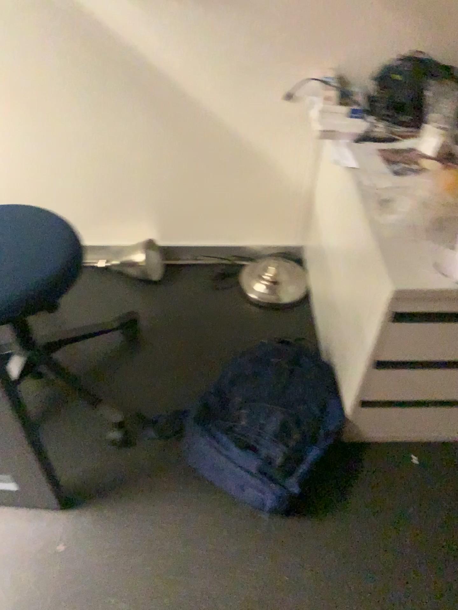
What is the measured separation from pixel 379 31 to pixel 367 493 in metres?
1.26

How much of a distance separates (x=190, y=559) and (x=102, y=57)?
136 centimetres

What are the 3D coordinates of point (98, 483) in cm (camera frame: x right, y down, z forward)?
(-34, 49, 134)

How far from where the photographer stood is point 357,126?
1479mm

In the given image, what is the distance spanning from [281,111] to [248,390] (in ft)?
2.81

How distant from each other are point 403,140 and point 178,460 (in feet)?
3.49

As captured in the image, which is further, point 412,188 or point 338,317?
point 338,317

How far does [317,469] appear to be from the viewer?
127cm

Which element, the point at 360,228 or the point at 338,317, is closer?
the point at 360,228

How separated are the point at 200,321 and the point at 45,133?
2.60 ft

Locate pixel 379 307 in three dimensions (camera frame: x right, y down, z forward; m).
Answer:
(0.33, 0.02, 1.10)

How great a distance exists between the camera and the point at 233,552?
1.22 meters

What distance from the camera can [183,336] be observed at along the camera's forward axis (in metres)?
1.71

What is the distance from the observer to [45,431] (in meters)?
1.45

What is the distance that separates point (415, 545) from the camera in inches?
49.2

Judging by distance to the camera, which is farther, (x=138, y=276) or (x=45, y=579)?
(x=138, y=276)

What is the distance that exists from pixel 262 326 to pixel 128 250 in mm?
588

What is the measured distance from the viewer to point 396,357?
1169 mm

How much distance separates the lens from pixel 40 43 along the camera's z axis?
1439 millimetres

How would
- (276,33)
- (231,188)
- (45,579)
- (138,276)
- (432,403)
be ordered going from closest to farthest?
(45,579)
(432,403)
(276,33)
(231,188)
(138,276)

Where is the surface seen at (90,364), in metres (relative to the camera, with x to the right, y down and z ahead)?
(-0.43, 0.21, 1.61)

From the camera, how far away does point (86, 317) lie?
176cm

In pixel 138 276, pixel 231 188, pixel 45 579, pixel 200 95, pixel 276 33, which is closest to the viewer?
pixel 45 579
